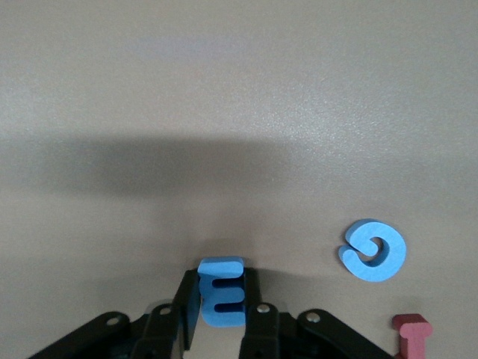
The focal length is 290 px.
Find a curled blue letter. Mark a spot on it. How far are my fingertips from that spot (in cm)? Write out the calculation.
Where the fingertips would meet: at (221, 286), depth ≈ 16.4 cm
Curled blue letter: at (372, 250), depth ≈ 14.8 cm
Ahead = object depth - fingertip depth = 14.8 - 16.4 = -1.6 cm
Right of the fingertips ≈ 7.9 cm
Down from the fingertips ≈ -2.3 cm
Straight-line distance = sqrt(ahead^2 + right^2 + down^2) = sqrt((-1.6)^2 + 7.9^2 + (-2.3)^2) = 8.4 cm
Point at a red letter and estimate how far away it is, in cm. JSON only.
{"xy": [412, 328], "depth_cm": 15.2}
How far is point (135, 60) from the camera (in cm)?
14.6
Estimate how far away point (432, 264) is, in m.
0.155
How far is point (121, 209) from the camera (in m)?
0.154
